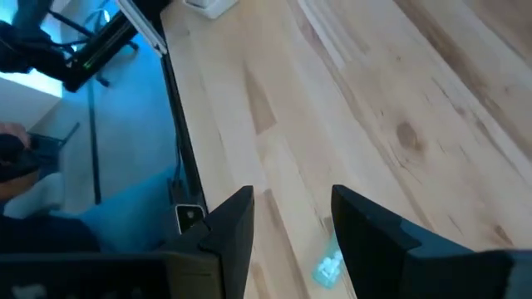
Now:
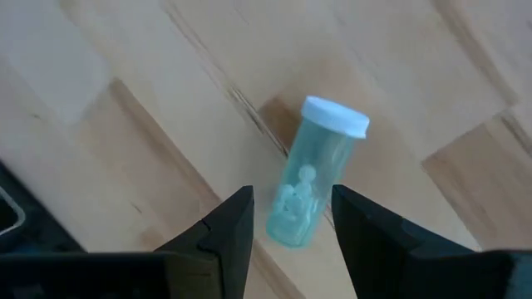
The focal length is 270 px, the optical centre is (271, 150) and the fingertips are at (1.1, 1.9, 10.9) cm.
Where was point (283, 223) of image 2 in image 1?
[321, 275]
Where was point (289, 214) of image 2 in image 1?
[326, 272]
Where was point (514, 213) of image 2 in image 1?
out of view
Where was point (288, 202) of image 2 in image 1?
[326, 267]
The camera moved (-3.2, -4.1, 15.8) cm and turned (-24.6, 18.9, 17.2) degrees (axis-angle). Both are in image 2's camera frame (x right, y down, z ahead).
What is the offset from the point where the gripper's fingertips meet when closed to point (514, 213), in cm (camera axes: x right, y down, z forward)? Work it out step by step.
In image 1: out of view, so can't triangulate
Depth ≈ 11.5 cm
Right of the camera ≈ 10.5 cm
Down from the camera ≈ 2.7 cm
From the fingertips = (right, down, depth) - fingertips = (10.5, 2.7, 11.5) - (1.1, 1.9, 10.9) = (9.4, 0.8, 0.6) cm
Would closing now pinch that exact spot? no
